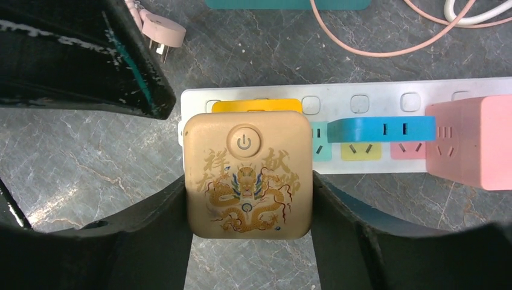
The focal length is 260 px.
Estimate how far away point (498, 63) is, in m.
0.241
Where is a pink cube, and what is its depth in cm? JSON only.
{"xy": [471, 142], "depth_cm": 16.9}
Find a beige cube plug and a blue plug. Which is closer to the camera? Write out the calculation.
Beige cube plug: at (248, 175), depth ≈ 11.2 cm
Blue plug: at (380, 128), depth ≈ 16.4 cm
Compare the depths: 11.2 < 16.4
Closer: beige cube plug
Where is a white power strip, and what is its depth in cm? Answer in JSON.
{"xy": [375, 90], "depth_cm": 22.0}
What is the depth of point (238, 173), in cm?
11.2
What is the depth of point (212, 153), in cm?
11.2
